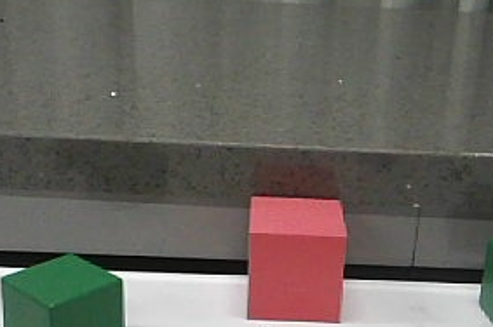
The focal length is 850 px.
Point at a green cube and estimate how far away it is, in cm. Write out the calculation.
Position in the image: (61, 305)
Edges: (3, 322), (121, 315)
Apparent span = √((121 − 3)² + (322 − 315)²) = 118 px
Physical span ≈ 6.4 cm
Distance from the camera = focal length × physical span / apparent span = 850 × 6.4 / 118 = 46.1 cm
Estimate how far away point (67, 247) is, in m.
0.60
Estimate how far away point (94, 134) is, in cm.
56.3
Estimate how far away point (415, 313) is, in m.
0.55
